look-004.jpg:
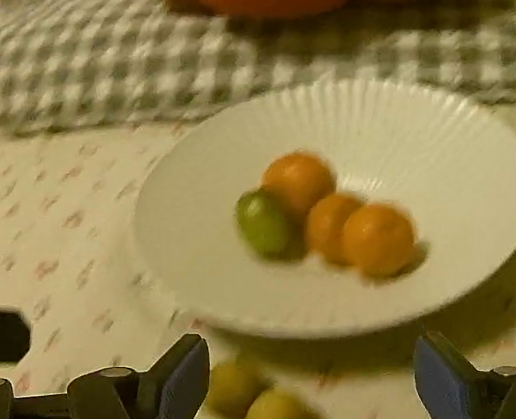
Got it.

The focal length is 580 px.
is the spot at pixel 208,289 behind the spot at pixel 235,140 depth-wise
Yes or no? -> no
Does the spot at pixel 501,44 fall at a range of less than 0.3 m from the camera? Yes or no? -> no
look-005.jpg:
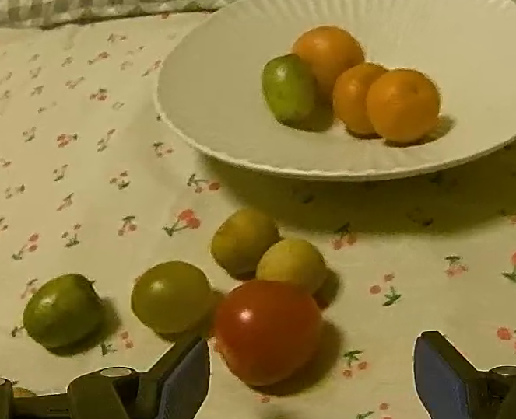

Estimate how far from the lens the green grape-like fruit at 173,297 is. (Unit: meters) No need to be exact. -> 0.22 m
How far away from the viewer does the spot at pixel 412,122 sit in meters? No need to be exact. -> 0.25 m
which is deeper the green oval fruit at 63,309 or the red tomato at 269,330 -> the green oval fruit
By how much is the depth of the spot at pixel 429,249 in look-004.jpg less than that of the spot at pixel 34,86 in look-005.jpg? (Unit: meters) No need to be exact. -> 0.14 m
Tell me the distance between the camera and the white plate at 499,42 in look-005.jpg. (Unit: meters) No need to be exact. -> 0.30 m
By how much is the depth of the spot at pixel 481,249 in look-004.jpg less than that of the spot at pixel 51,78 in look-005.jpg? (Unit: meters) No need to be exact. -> 0.18 m
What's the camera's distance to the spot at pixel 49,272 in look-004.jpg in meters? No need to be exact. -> 0.35 m
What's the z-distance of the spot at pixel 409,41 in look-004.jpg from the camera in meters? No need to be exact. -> 0.41 m
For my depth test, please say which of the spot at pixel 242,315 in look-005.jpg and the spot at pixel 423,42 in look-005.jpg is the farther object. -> the spot at pixel 423,42 in look-005.jpg
